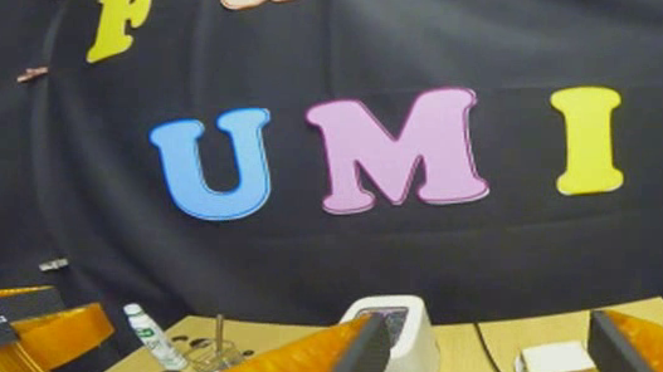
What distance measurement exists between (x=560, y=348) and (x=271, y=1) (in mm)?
1024

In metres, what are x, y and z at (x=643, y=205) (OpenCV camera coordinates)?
(0.667, 0.050, 0.624)

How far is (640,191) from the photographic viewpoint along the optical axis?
0.622 meters

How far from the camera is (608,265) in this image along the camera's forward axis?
0.675 meters

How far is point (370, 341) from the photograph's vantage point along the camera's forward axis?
0.416ft

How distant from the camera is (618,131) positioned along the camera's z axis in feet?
2.031

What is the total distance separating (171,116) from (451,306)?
89.8cm

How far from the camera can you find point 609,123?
0.624m

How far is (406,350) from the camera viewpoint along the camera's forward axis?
0.475 meters

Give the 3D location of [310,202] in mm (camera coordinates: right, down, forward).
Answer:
(-51, 43, 871)

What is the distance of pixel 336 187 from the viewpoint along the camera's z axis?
0.839 metres

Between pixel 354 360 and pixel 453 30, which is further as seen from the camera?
pixel 453 30

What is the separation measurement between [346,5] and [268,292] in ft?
2.629

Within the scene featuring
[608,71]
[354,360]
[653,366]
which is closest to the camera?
[653,366]

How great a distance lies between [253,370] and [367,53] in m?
0.767

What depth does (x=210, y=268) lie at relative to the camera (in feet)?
3.286

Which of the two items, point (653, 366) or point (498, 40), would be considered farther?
point (498, 40)

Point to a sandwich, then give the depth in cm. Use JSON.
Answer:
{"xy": [560, 365], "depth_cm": 42.6}
